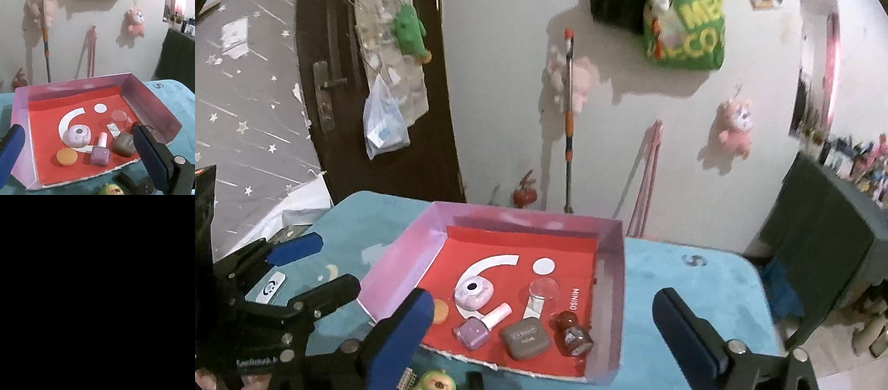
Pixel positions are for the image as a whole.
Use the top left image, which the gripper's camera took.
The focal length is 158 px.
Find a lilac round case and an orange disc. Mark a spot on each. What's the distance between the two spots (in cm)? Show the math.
Lilac round case: pixel (78, 136), depth ≈ 29.5 cm
Orange disc: pixel (67, 157), depth ≈ 26.0 cm
Difference across the image ≈ 3.5 cm
Depth difference = 29.5 - 26.0 = 3.5 cm
Straight-line distance = √(difference across the image² + depth difference²) = √(3.5² + 3.5²) = 4.9 cm
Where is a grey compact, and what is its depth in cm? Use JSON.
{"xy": [124, 143], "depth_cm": 28.6}
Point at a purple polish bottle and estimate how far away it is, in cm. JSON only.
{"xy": [100, 152], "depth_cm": 26.6}
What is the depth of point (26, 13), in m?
1.046
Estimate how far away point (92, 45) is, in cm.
123.4
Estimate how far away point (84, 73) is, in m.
1.411
